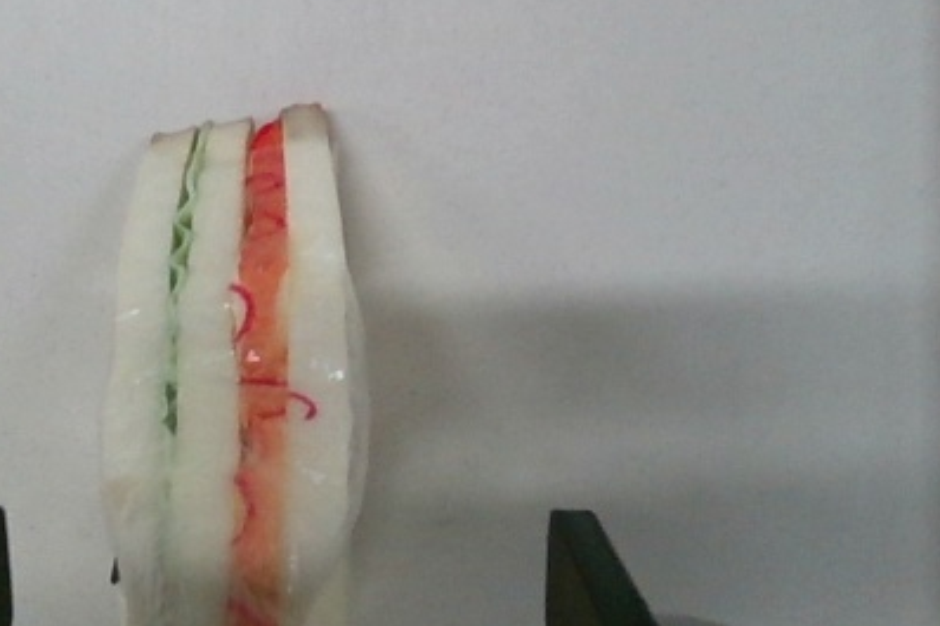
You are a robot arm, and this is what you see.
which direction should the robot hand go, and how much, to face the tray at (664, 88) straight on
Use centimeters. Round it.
9 centimeters right, then 8 centimeters up.

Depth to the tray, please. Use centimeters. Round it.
23 centimeters.

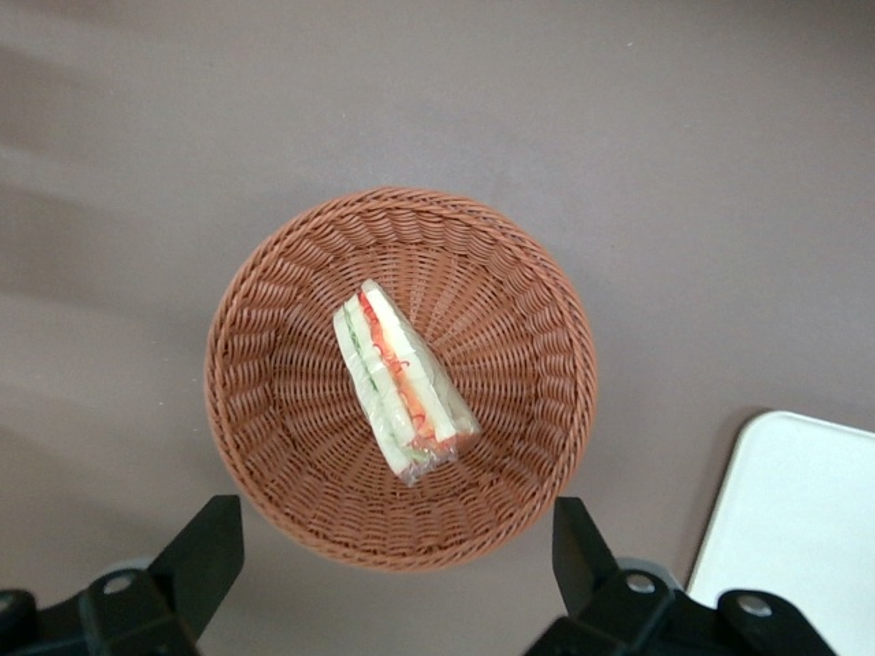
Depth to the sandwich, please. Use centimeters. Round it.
33 centimeters.

